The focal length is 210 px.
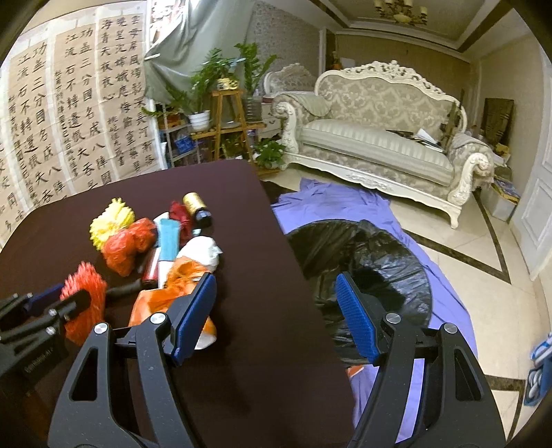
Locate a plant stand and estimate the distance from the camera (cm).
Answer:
[228,117], 143.4 cm

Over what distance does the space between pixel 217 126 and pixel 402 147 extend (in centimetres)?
130.2

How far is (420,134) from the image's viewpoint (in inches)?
57.49

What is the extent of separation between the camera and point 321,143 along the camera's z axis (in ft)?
5.136

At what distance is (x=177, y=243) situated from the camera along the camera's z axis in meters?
0.207

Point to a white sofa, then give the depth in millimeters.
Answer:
(380, 148), 1322 millimeters

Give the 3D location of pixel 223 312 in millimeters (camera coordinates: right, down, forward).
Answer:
(-49, 82, 179)

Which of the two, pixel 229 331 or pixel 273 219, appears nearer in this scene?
pixel 229 331

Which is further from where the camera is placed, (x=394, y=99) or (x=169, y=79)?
(x=394, y=99)

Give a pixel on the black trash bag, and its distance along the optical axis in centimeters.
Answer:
(373, 255), 38.1 centimeters

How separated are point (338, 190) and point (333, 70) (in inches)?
57.38

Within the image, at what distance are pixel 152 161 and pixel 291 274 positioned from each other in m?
1.325

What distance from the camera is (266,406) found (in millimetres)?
113

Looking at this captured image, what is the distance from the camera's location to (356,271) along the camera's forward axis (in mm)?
393

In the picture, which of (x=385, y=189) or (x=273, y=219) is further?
(x=385, y=189)

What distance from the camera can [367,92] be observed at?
5.444ft

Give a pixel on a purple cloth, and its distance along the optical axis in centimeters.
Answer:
[338,203], 146.4 centimeters

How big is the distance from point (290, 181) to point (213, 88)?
3.151 ft

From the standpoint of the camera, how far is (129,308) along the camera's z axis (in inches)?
6.60

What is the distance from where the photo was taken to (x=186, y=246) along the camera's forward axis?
8.07 inches

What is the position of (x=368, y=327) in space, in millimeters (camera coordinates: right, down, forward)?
(35, 40, 70)
